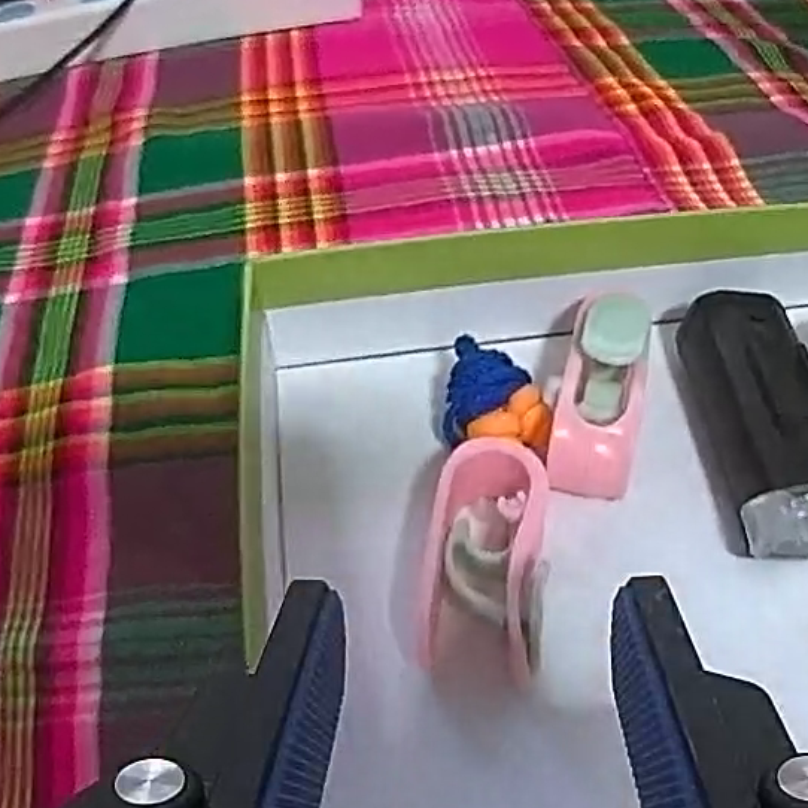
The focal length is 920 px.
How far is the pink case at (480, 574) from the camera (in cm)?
18.3
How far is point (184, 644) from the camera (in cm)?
17.3
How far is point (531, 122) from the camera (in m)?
0.307
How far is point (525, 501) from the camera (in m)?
0.178
